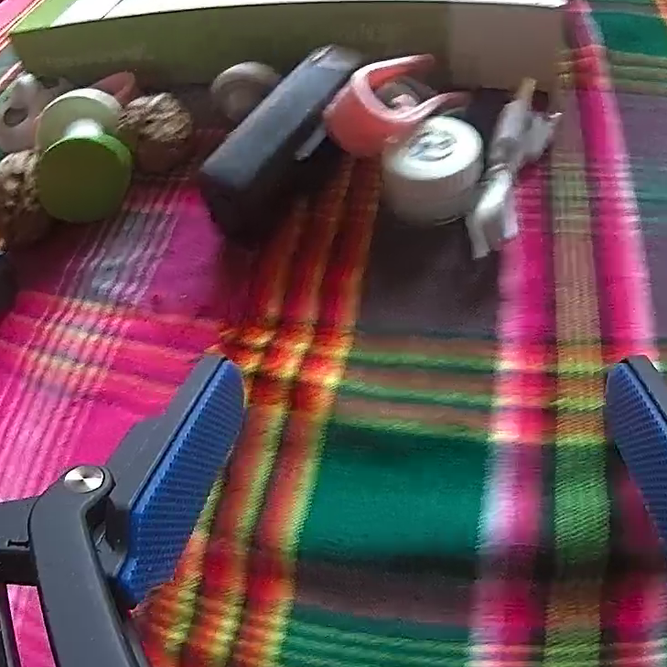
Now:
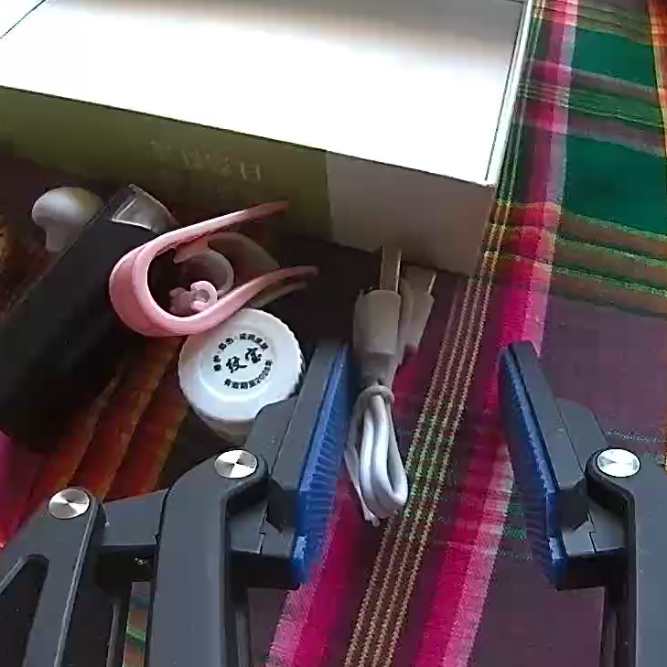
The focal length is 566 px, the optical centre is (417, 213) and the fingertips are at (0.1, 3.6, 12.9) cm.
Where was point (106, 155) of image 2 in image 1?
[257, 49]
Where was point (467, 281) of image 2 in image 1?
[556, 92]
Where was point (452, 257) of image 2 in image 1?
[544, 73]
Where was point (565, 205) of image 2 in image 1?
[607, 46]
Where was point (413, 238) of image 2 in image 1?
[512, 68]
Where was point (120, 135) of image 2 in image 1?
[268, 31]
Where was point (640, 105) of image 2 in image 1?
out of view
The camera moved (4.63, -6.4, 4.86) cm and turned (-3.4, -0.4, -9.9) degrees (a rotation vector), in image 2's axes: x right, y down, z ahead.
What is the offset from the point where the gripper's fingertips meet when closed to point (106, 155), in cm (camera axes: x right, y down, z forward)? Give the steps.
Same point in image 1: (257, 49)
Lens distortion: too large to triangulate
Estimated depth ≈ 14.6 cm
Right of the camera ≈ -9.0 cm
Down from the camera ≈ -1.7 cm
From the fingertips = (right, down, depth) - fingertips = (-9.0, -1.7, 14.6) - (0.1, 3.6, 12.9) = (-9.1, -5.3, 1.7) cm
Between the fingers? no
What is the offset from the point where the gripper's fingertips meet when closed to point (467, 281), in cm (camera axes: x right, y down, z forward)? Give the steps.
Same point in image 1: (556, 92)
Lens distortion: small
Corrected for the turn = (556, 92) rotated by (3.4, 0.4, 9.9) degrees = (584, 83)
Disparity in y = 83 - 281 = -198 px
Pixels from centre = 83 - 213 = -130 px
Depth = (focal length * move down - pixels from centre * move ahead) / disparity = (566 * (-6.4) - (-130) * 4.86) / (-198) = (-3622.4 - (-631.8)) / (-198) = -2990.6 / (-198) = 15.1 cm
Right of the camera = (x - centre x) * depth / focal length = (467 - 417) * 15.1 / 566 = 1.3 cm
Down from the camera = (y - centre y) * depth / focal length = (281 - 213) * 15.1 / 566 = 1.8 cm
From the fingertips = (right, down, depth) - fingertips = (1.3, 1.8, 15.1) - (0.1, 3.6, 12.9) = (1.2, -1.8, 2.2) cm
Between the fingers? no
